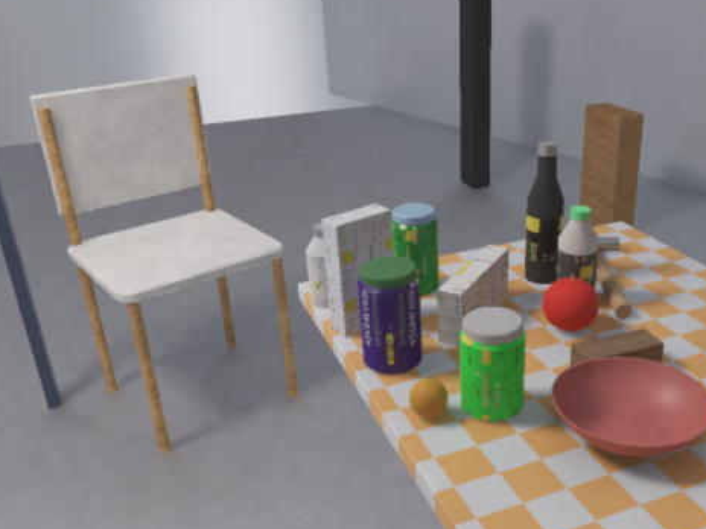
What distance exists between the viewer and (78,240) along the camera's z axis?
213.1 cm

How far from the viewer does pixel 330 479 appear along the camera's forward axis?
1.866 metres

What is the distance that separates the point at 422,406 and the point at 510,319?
148 mm

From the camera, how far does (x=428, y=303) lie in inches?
48.00

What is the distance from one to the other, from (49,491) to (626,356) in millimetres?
1503

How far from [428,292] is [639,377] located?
1.323ft

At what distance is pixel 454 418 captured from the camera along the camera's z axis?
927 millimetres

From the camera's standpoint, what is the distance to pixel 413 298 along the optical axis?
0.994 m

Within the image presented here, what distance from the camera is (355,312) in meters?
1.131

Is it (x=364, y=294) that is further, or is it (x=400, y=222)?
(x=400, y=222)

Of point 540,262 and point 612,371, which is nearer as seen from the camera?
point 612,371

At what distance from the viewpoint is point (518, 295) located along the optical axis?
1221 millimetres

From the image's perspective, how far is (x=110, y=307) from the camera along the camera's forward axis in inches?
111.86

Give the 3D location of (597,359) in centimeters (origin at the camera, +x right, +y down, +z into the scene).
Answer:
(30.9, 12.0, 93.8)

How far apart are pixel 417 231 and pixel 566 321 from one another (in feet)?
0.894

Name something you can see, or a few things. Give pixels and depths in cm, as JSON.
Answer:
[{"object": "box", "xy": [472, 291], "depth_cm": 108.4}, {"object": "bottle", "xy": [543, 219], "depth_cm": 120.7}, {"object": "jar", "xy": [390, 315], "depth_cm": 98.9}]

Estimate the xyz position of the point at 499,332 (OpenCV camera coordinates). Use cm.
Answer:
(16.9, 7.8, 86.7)
